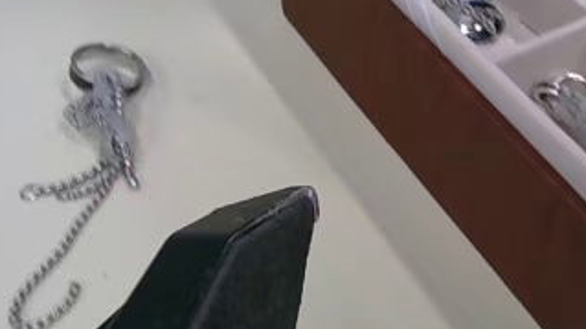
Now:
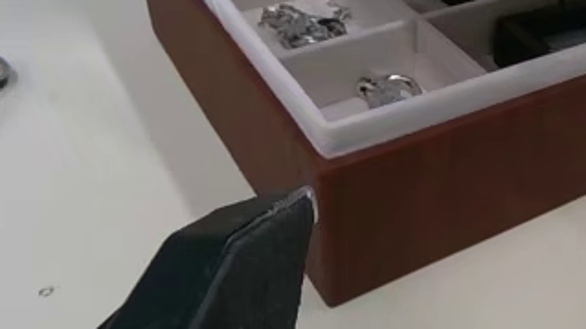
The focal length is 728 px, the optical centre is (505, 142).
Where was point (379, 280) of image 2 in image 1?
out of view
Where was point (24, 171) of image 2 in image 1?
[196, 197]
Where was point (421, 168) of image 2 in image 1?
out of view
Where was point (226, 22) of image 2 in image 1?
[451, 50]
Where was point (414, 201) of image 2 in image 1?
out of view
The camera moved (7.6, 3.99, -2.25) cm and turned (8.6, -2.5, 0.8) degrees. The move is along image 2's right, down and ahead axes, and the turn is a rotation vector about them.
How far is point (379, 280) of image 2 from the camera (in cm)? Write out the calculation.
In image 1: out of view, so can't triangulate
Depth by eye ≈ 20.7 cm
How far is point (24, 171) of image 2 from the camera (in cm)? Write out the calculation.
In image 1: (196, 197)
Lens distortion: too large to triangulate
Depth by eye ≈ 23.5 cm
